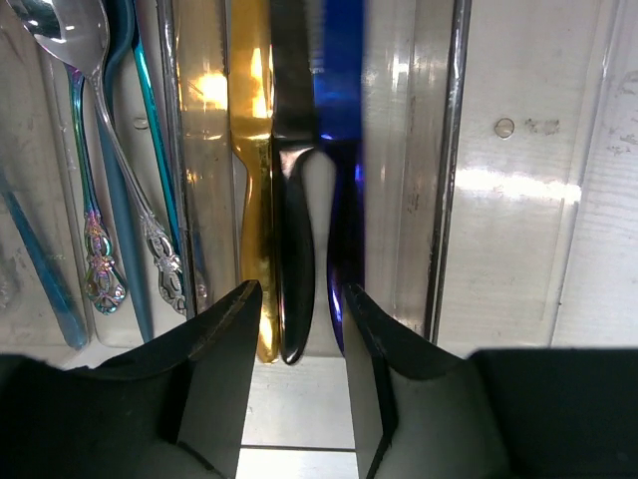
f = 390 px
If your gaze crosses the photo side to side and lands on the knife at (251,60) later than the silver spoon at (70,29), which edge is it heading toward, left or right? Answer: right
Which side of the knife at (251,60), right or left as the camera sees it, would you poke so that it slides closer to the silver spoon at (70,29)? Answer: right
